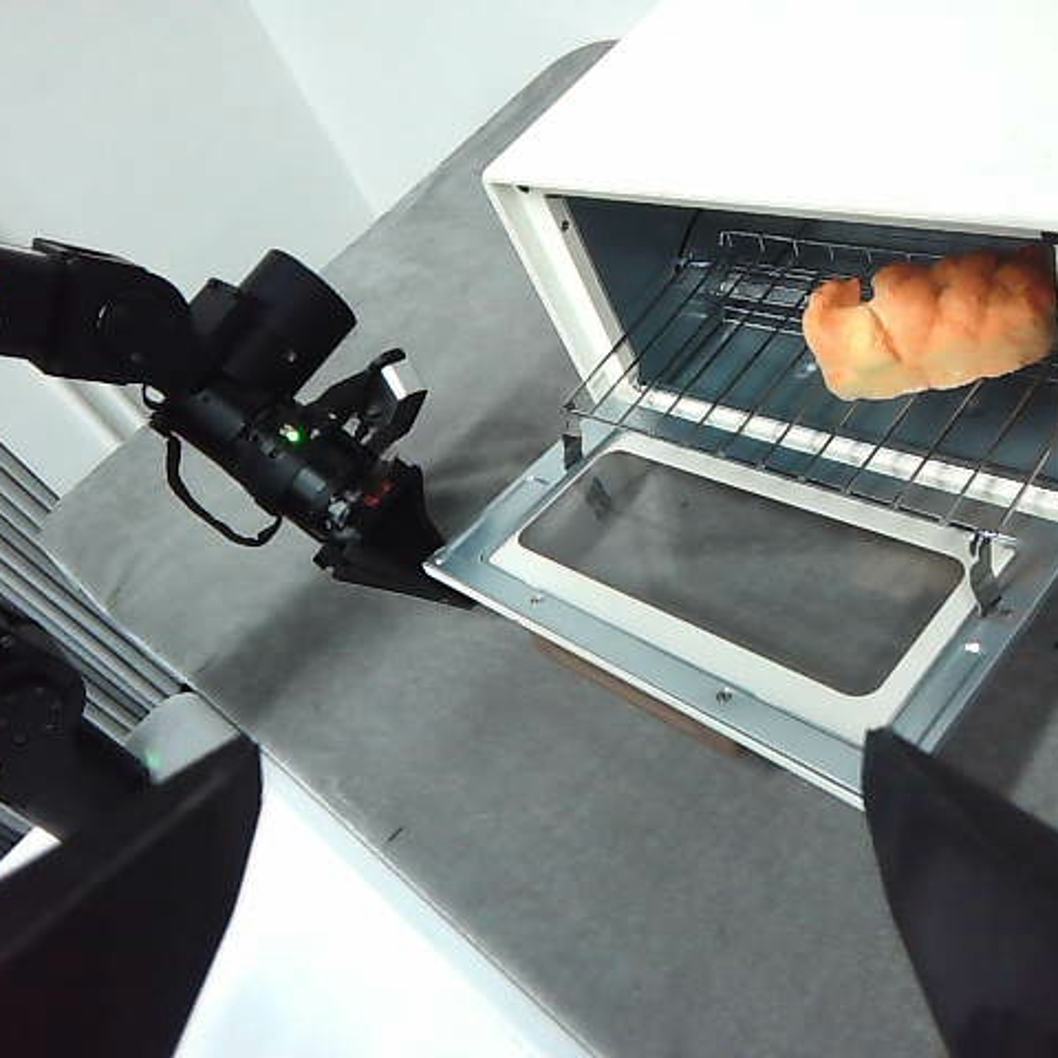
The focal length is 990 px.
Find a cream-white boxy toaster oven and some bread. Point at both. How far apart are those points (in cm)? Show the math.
Cream-white boxy toaster oven: at (796, 563), depth ≈ 52.9 cm
Bread: at (968, 318), depth ≈ 42.0 cm
Difference in the image plane ≈ 11.7 cm
Depth difference = 52.9 - 42.0 = 10.9 cm
Total distance = √(difference in the image plane² + depth difference²) = √(11.7² + 10.9²) = 16.0 cm
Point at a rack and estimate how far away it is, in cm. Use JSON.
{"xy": [713, 373], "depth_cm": 61.6}
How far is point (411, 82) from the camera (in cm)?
137.5
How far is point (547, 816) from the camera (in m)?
0.487
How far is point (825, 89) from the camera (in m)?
0.429
